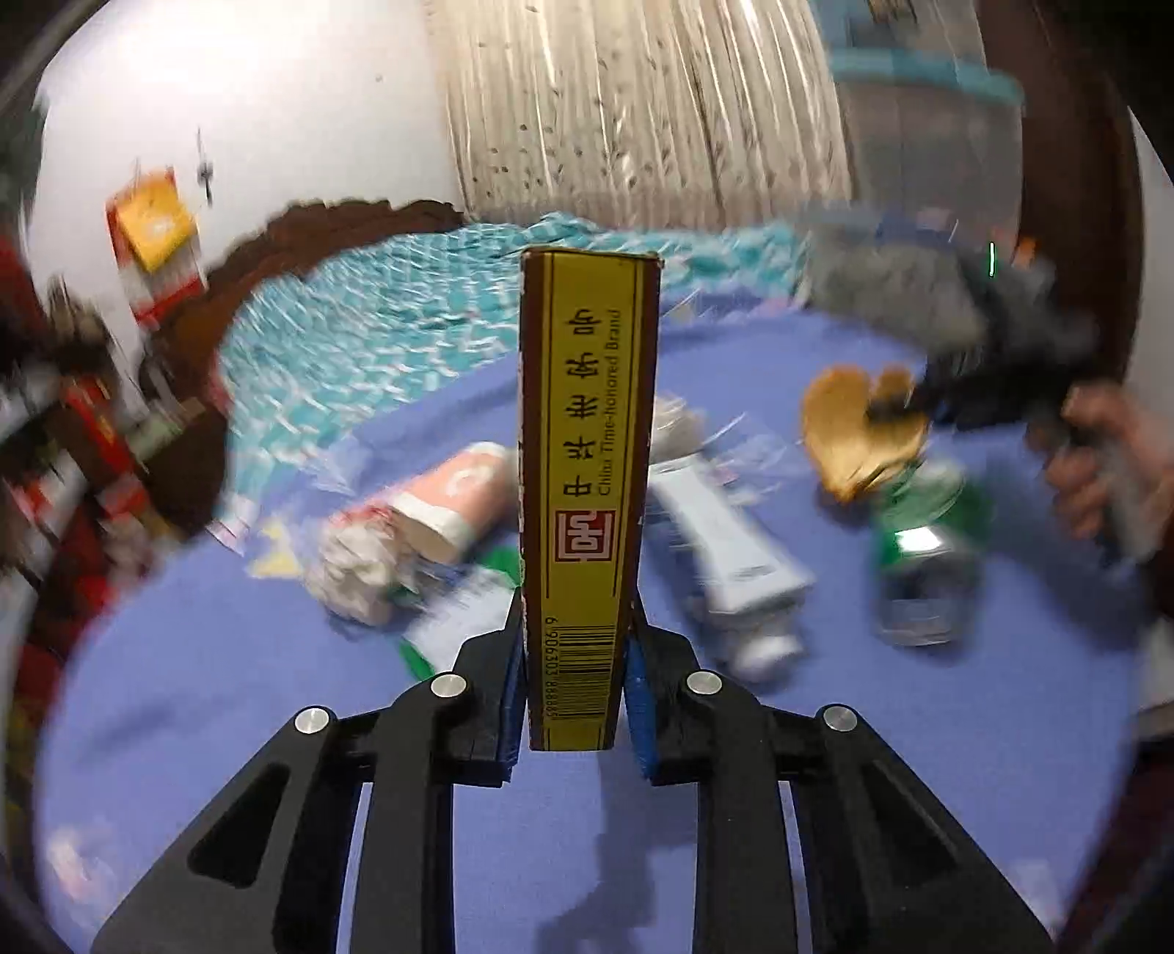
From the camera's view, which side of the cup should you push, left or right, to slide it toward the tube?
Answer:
Left.
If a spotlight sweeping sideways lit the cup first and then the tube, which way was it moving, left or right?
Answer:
Right.
